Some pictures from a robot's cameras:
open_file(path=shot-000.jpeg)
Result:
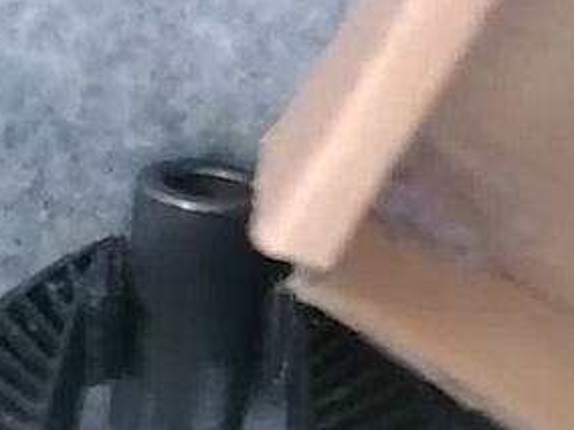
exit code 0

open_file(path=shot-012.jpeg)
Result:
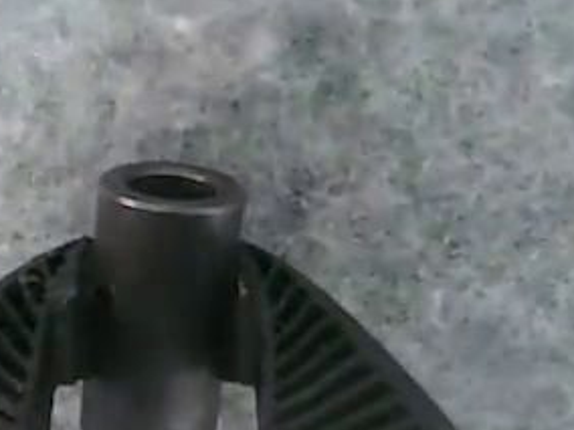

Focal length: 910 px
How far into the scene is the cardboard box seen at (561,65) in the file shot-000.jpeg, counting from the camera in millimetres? 136 mm.
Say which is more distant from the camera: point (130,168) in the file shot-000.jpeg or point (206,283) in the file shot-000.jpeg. Point (130,168) in the file shot-000.jpeg.
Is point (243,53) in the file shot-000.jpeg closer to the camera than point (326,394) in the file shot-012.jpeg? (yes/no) No.
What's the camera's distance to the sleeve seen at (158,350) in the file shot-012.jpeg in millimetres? 115 mm.
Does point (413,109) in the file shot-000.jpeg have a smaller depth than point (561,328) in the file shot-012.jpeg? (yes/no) Yes.
